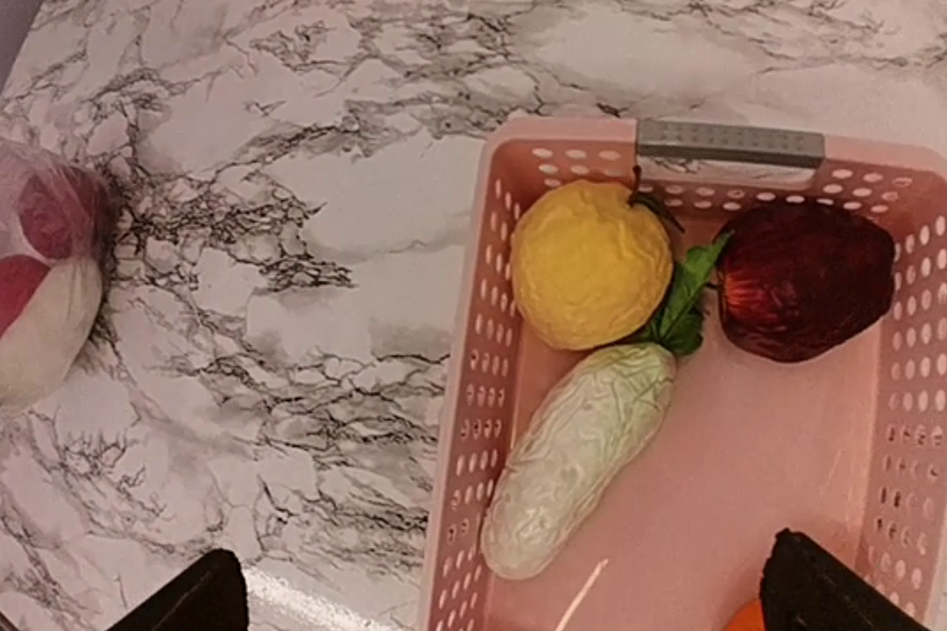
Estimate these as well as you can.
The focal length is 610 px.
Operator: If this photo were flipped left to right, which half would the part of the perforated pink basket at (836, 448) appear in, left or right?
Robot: Left.
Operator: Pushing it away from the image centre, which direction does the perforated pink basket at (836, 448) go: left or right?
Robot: Right.
